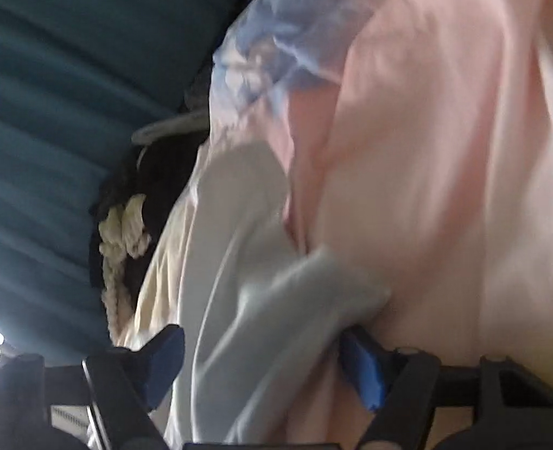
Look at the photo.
Q1. what is distance of point (224, 95) to the camera
A1. 14.4 inches

Q2. For this image, is point (6, 201) less than 70 inches away from the camera?
A2. yes

Q3. Could you estimate how far point (342, 267) is from the camera?
A3. 5.0 inches

Q4. Would you say point (450, 251) or point (447, 128) is farther from the camera?
A4. point (447, 128)

Q5. When you look at this picture and think about how far things are from the camera, which would you say is nearer, point (303, 173) or point (51, 220)?
A5. point (303, 173)

